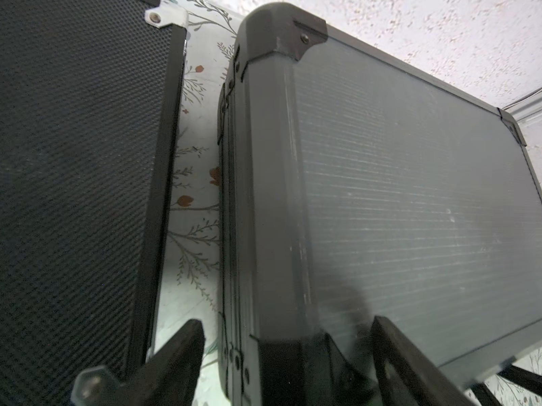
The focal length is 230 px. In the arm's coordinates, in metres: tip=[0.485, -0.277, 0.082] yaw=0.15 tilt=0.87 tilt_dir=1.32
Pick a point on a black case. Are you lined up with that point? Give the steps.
Black case: at (386, 213)
Going straight down, the gripper lands at: (292, 329)
Gap right in the picture ≈ 0.044 m
Gap up in the picture ≈ 0.048 m
Picture right, in the arm's axes = (cos(yaw), sin(yaw)) = (cos(0.15), sin(0.15)) = (0.989, 0.149)
Picture up, in the arm's axes = (-sin(yaw), cos(yaw)) = (-0.149, 0.989)
Move = gap right · picture right + gap up · picture up = 0.044 · (0.989, 0.149) + 0.048 · (-0.149, 0.989) = (0.036, 0.054) m
New position = tip + move = (0.485, -0.277) + (0.036, 0.054) = (0.521, -0.223) m
Length of the move = √(0.036² + 0.054²) = 0.065 m
Lined up (within 0.02 m)? 0.065 ≥ 0.02, so no
